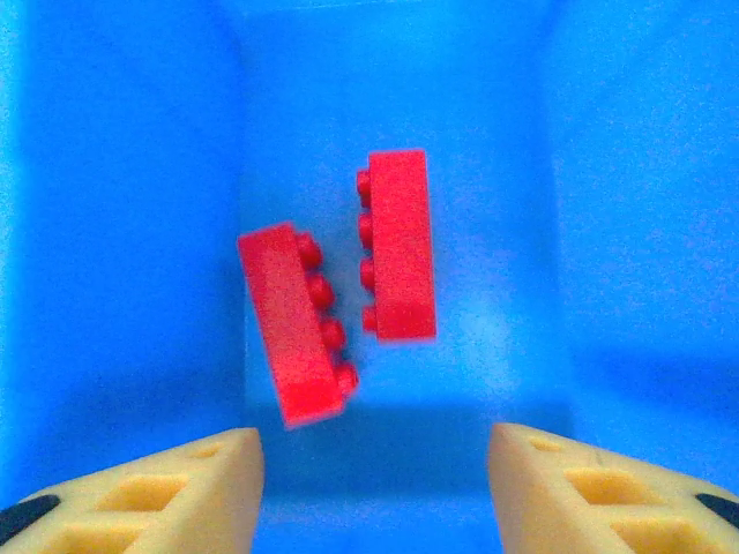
the surface at 133,404 depth from viewpoint - 0.11 metres
the surface at 43,305 depth from viewpoint - 0.09 metres
the surface at 262,167 depth from viewpoint - 0.19 metres
the surface at 534,40 depth from viewpoint - 0.19 metres
the surface at 410,337 depth from viewpoint - 0.14 metres
the surface at 204,387 depth from viewpoint - 0.15 metres
